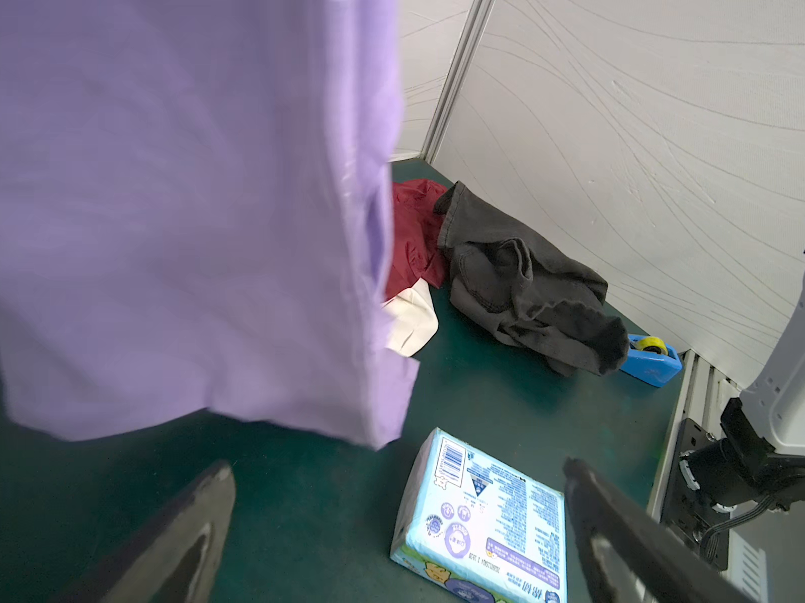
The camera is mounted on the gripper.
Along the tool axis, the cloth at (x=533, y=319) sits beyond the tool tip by 13.8 inches.
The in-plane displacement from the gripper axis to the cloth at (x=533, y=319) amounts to 7.7 inches right and 6.2 inches down.
